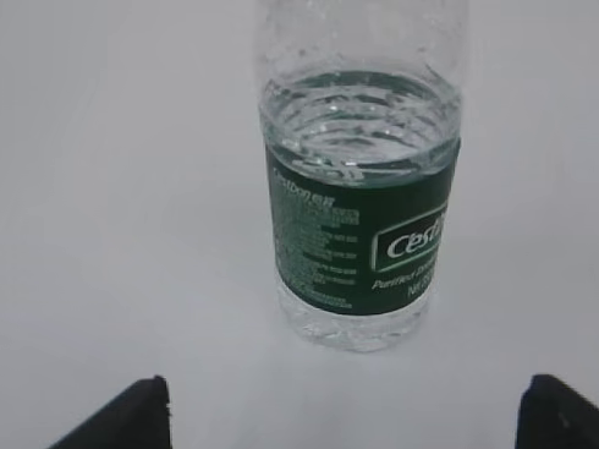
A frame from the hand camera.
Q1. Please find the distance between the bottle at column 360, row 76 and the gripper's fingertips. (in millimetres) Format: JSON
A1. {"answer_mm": 86}

